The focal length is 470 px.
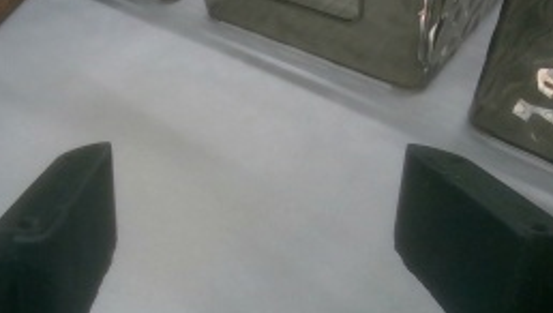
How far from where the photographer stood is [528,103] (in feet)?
0.646

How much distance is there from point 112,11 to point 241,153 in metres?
0.171

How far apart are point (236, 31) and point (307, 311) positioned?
0.182m

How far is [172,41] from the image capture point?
0.292 m

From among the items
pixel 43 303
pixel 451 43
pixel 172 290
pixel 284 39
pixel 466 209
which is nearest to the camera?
pixel 43 303

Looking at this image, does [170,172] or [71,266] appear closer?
[71,266]

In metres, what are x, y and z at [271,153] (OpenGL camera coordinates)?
(-0.003, 0.002, -0.227)

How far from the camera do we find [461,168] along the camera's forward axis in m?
0.094

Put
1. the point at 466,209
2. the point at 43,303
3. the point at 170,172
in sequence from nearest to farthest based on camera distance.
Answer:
1. the point at 43,303
2. the point at 466,209
3. the point at 170,172

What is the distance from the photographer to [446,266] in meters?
0.090

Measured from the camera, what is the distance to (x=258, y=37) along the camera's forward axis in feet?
0.937

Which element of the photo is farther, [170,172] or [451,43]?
[451,43]

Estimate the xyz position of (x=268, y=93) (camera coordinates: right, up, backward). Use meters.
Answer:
(-0.005, 0.034, -0.254)

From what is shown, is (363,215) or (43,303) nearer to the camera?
(43,303)

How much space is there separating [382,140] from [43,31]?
247 mm

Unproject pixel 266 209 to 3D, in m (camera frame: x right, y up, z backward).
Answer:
(-0.005, -0.023, -0.207)

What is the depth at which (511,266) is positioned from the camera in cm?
7.5

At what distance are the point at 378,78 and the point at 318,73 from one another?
32 mm

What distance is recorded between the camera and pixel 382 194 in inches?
8.19

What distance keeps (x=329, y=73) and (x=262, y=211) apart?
94mm

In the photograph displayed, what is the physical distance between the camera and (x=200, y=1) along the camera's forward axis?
31.9 centimetres

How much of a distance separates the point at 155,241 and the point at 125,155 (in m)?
0.056

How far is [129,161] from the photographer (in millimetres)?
230
